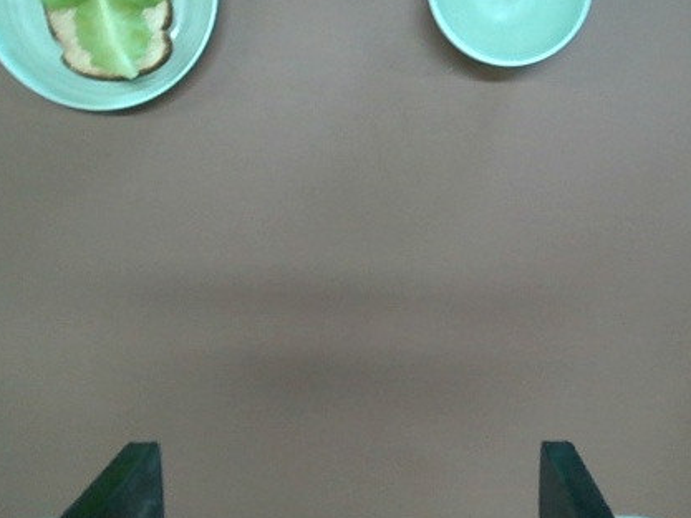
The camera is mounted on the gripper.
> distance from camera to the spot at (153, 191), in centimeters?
57.9 centimeters
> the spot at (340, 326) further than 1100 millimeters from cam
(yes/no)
no
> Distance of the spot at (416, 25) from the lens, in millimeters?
549 millimeters
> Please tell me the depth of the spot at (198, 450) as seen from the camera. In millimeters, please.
616 millimeters
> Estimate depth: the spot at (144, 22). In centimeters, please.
54.1 centimeters
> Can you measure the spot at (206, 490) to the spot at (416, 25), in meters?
0.467 meters
